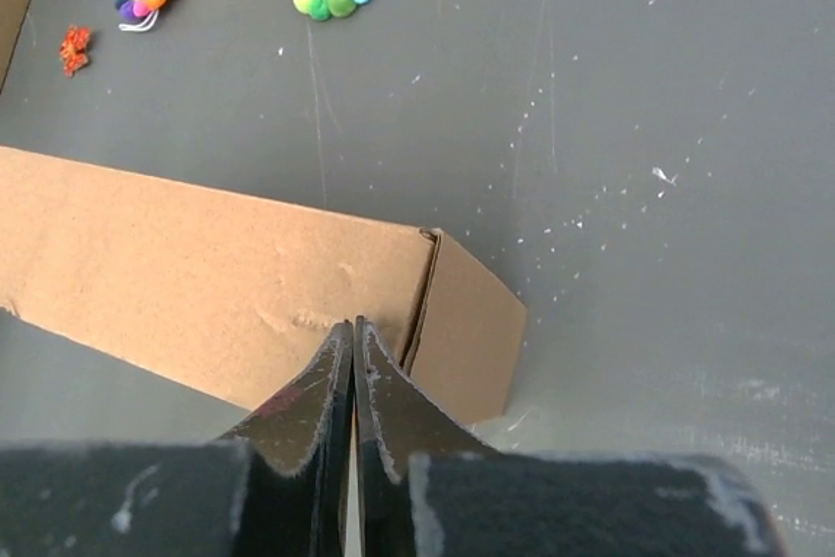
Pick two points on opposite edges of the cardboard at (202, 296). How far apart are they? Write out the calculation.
True span ~ 6.0 cm
Edges: (185, 383), (223, 192)
Apparent span = sqrt((223 - 185)**2 + (383 - 192)**2) = 195 px
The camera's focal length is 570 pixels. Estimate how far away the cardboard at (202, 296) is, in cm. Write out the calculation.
Distance = focal length * true span / apparent span = 570 * 6.0 / 195 = 17.5 cm
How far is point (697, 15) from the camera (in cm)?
31.3
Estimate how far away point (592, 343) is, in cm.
30.0
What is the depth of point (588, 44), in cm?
33.4
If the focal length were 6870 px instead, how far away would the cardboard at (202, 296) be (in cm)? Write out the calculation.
Distance = focal length * true span / apparent span = 6870 * 6.0 / 195 = 211.4 cm
